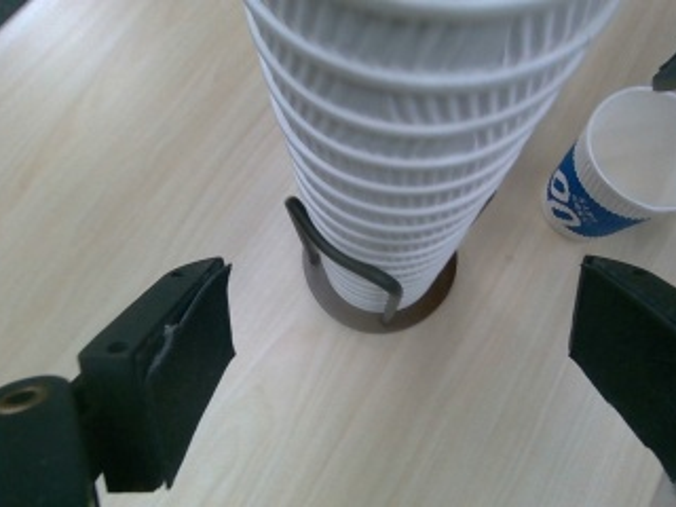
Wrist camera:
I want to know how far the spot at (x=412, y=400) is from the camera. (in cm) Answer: Roughly 30.4 centimetres.
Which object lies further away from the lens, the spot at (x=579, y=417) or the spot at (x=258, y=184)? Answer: The spot at (x=258, y=184).
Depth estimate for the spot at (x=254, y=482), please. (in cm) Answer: Roughly 29.3 centimetres.
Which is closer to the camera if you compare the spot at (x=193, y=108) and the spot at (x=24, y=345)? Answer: The spot at (x=24, y=345).
